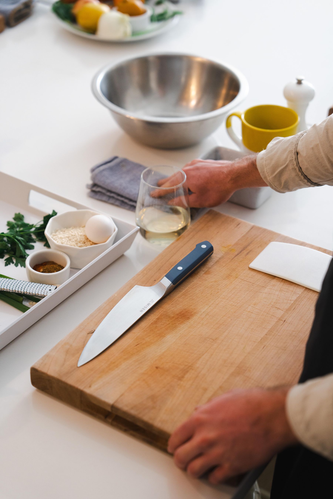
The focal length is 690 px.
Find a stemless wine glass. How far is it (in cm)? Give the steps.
Position in the image: (162, 204)
Opposite edges: (161, 244), (164, 165)
Apparent size = sqrt((164 - 161)^2 + (244 - 165)^2) = 79 px
Real size ≈ 12.6 cm
Distance = focal length * real size / apparent size = 690 * 12.6 / 79 = 110.1 cm
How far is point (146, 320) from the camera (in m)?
0.947
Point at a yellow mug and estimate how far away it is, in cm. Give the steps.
Position in the image: (262, 126)
Opposite edges: (229, 135), (297, 116)
Apparent size = sqrt((297 - 229)^2 + (135 - 116)^2) = 71 px
Real size ≈ 12.5 cm
Distance = focal length * real size / apparent size = 690 * 12.5 / 71 = 121.5 cm
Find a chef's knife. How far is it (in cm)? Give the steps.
Position in the image: (140, 303)
Opposite edges: (77, 363), (210, 244)
Apparent size = sqrt((210 - 77)^2 + (363 - 244)^2) = 178 px
Real size ≈ 24.8 cm
Distance = focal length * real size / apparent size = 690 * 24.8 / 178 = 96.1 cm
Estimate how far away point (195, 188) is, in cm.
112.8
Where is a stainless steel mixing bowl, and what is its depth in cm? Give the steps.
Position in the image: (168, 96)
Opposite edges: (95, 96), (245, 96)
Apparent size = 245 - 95 = 150 px
Real size ≈ 30.8 cm
Distance = focal length * real size / apparent size = 690 * 30.8 / 150 = 141.7 cm
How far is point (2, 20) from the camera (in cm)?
179.2
